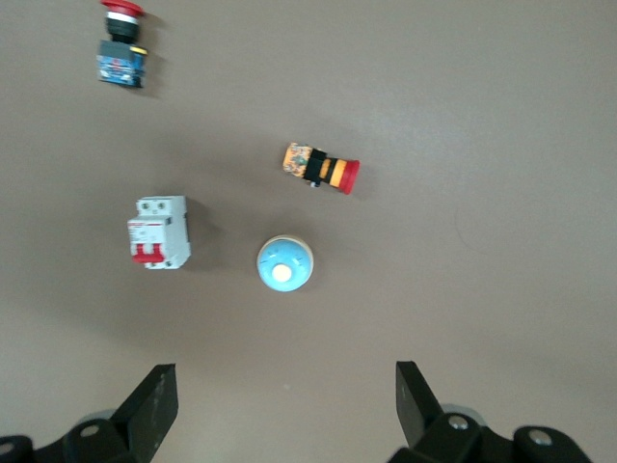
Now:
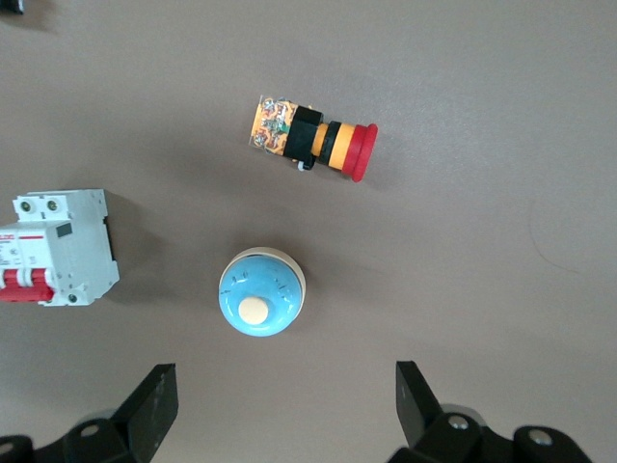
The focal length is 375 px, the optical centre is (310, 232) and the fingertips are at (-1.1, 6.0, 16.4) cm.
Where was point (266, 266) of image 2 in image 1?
[289, 246]
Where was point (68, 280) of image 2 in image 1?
[170, 251]
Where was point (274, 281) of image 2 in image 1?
[294, 255]
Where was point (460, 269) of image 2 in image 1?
[412, 250]
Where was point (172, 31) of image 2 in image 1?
[233, 99]
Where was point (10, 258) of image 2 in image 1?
[139, 236]
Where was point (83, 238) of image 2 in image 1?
[176, 226]
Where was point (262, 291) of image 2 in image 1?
[287, 261]
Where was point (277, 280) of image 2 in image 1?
[296, 255]
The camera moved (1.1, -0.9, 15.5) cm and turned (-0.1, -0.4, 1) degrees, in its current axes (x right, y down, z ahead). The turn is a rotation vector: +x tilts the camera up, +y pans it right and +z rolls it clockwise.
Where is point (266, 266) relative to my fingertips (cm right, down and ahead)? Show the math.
Same point in image 1: (289, 246)
Lens distortion: small
Without the rotation = (289, 246) rotated by (0.1, 0.4, -1) degrees = (292, 246)
Shift in x = 292 - 266 = 26 px
Pixels from centre = 292 - 310 = -18 px
Depth = (focal length * move right - pixels from centre * move ahead) / shift = (375 * 1.1 - (-18) * 15.5) / 26 = (412.5 - (-279)) / 26 = 691.5 / 26 = 26.6 cm
Right of the camera = (x - centre x) * depth / focal length = (266 - 310) * 26.6 / 375 = -3.1 cm
Down from the camera = (y - centre y) * depth / focal length = (266 - 232) * 26.6 / 375 = 2.4 cm
Offset = (right, down, depth) - fingertips = (-3.1, 2.4, 26.6) - (-1.1, 6.0, 16.4) = (-2.0, -3.6, 10.2) cm
Between the fingers? no
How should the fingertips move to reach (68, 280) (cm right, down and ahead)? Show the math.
Same point in image 1: (170, 251)
Lens distortion: small
Without the rotation = (170, 251) rotated by (0.1, 0.4, -1) degrees = (173, 253)
Shift in x = 173 - 68 = 105 px
Pixels from centre = 173 - 310 = -137 px
Depth = (focal length * move right - pixels from centre * move ahead) / shift = (375 * 1.1 - (-137) * 15.5) / 105 = (412.5 - (-2123.5)) / 105 = 2536 / 105 = 24.2 cm
Right of the camera: about -15.9 cm
Down from the camera: about 3.1 cm
Offset = (right, down, depth) - fingertips = (-15.9, 3.1, 24.2) - (-1.1, 6.0, 16.4) = (-14.8, -2.9, 7.8) cm
Between the fingers? no
